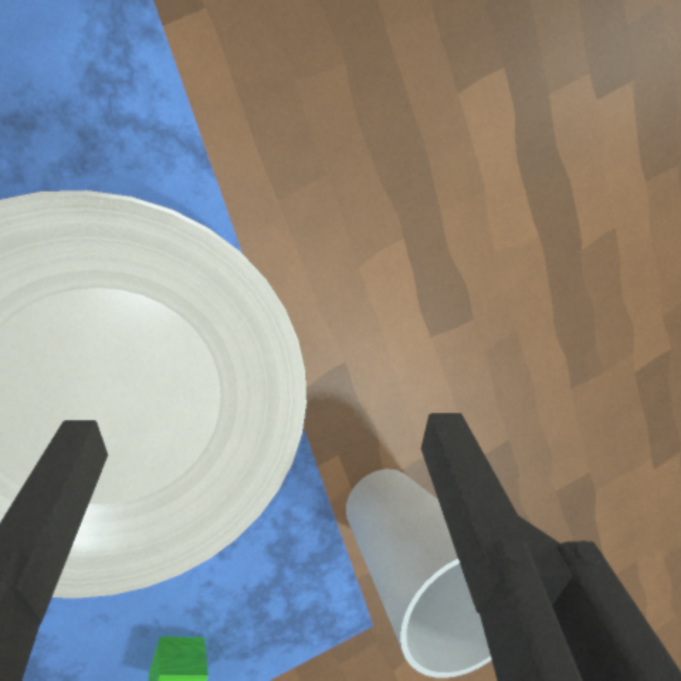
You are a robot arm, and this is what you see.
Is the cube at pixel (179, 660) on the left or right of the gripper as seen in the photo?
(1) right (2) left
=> 2
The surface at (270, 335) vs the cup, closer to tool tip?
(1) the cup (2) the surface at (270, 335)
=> 2
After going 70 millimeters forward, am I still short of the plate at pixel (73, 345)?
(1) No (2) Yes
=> 2
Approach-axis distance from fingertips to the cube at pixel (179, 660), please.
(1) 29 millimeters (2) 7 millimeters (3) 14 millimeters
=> 1
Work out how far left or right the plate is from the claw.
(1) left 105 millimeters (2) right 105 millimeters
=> 1
